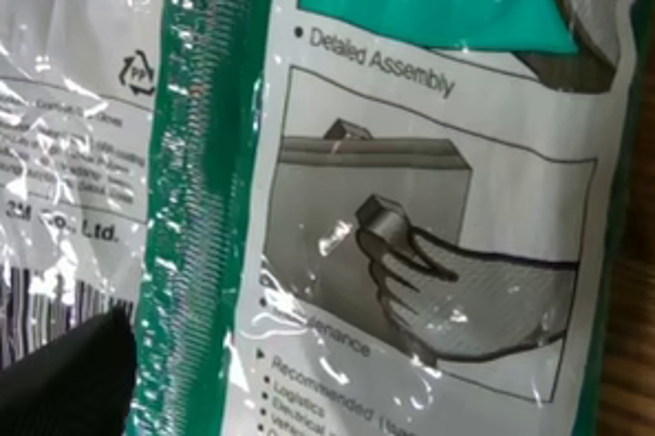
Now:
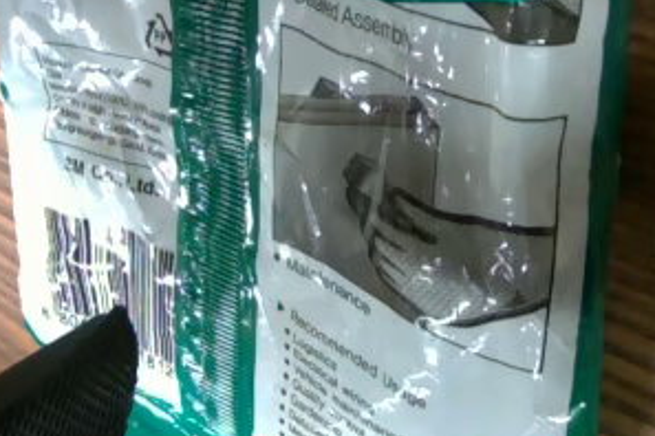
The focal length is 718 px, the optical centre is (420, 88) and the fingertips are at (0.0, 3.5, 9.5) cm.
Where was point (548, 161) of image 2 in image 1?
[577, 200]
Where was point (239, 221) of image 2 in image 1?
[218, 266]
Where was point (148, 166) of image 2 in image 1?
[109, 210]
